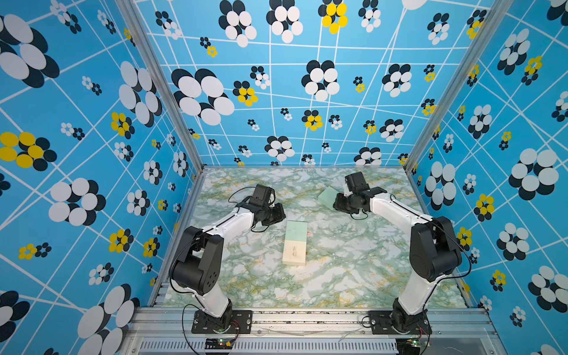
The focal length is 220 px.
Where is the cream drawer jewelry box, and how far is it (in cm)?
(294, 253), 88.1 cm
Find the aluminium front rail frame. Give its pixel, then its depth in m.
(161, 330), 0.742 m
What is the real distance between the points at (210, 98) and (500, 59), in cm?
106.9
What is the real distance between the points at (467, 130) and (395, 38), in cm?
45.2
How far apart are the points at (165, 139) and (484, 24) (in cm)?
126.8
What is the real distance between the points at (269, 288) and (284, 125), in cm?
72.9
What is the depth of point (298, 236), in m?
0.93
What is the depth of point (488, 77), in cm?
75.4
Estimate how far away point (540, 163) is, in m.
0.61
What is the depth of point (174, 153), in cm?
102.2
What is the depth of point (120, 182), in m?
0.70
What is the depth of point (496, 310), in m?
0.75
